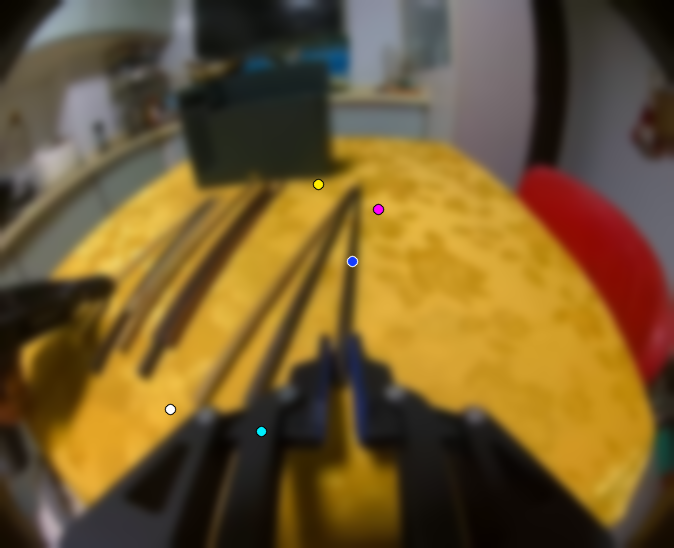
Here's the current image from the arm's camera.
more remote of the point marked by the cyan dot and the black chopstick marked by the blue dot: the black chopstick marked by the blue dot
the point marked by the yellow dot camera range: 310 millimeters
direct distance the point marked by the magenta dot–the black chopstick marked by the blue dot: 92 millimeters
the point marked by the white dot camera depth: 102 millimeters
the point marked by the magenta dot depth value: 250 millimeters
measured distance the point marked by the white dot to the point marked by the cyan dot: 82 millimeters
